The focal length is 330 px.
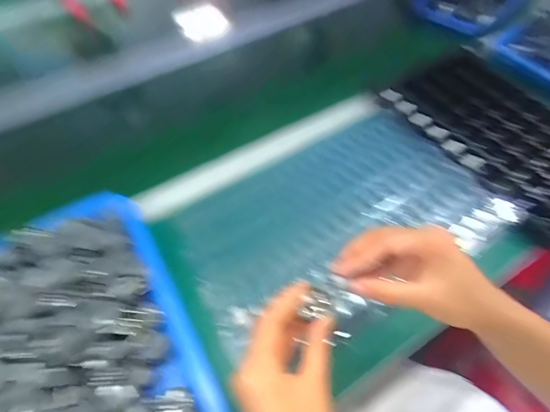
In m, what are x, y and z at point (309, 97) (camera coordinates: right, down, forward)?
(0.172, -0.543, 1.639)

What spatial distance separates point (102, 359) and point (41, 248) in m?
0.135

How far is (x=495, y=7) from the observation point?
0.647m

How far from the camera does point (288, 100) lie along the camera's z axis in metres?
1.796

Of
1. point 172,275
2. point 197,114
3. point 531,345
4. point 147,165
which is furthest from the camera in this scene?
point 147,165

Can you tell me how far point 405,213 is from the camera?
16.30 inches

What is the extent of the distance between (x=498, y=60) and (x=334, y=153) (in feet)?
1.188

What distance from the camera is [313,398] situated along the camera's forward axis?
0.230 meters

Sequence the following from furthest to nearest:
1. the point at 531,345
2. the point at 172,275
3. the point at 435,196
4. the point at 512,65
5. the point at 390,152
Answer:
the point at 512,65 > the point at 390,152 > the point at 435,196 > the point at 172,275 > the point at 531,345

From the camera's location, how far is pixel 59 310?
0.320 metres

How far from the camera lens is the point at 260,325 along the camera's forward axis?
0.246 m

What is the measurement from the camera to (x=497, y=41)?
0.600 meters

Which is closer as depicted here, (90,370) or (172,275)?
(90,370)

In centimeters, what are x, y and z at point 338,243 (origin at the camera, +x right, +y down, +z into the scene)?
(7.5, 4.5, 39.0)

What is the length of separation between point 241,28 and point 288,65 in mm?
315

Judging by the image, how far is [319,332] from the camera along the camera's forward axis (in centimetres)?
25.3

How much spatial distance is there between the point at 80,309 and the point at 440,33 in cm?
80.5

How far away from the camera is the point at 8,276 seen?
0.328 metres

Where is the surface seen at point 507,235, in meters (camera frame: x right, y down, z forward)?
(0.277, 0.036, 0.391)

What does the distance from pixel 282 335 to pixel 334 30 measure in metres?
1.252

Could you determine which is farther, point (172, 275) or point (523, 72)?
point (523, 72)

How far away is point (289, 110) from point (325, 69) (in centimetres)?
44.1

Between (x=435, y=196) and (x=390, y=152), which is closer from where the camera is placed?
(x=435, y=196)
